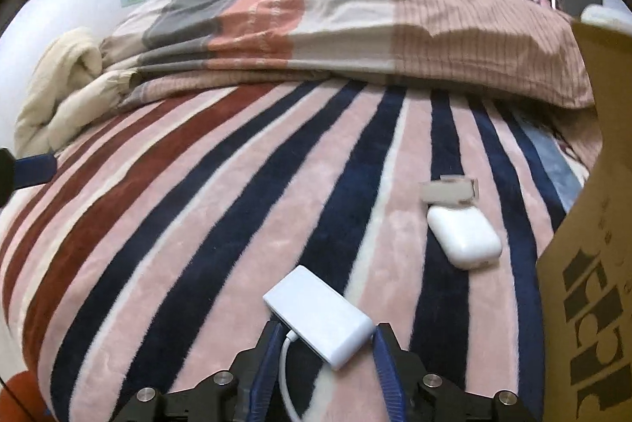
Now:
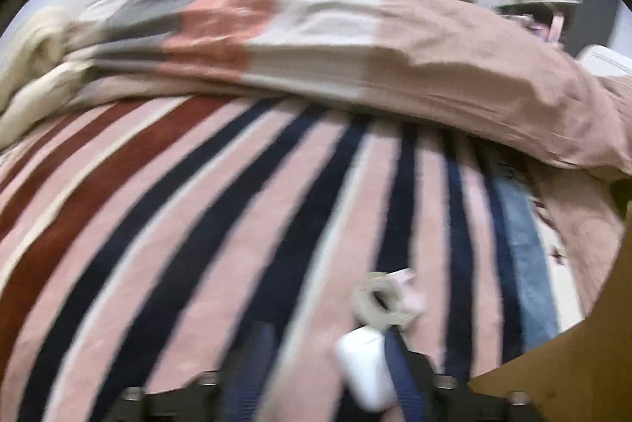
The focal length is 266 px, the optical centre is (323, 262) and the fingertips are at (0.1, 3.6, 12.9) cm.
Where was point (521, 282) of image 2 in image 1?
[560, 196]
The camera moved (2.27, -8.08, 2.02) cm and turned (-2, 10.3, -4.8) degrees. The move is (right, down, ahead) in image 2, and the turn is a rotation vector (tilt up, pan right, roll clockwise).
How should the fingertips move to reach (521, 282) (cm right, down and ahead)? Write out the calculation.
Match in image 1: (560, 196)
Lens distortion: too large to triangulate
Depth by eye: about 21.9 cm
Right of the camera: about 20.5 cm
Down from the camera: about 2.0 cm
From the fingertips = (right, down, depth) - fingertips = (20.5, 2.0, 21.9) - (0.1, 3.6, 12.9) = (20.4, -1.6, 9.0) cm
Would the fingertips close on that exact spot? no
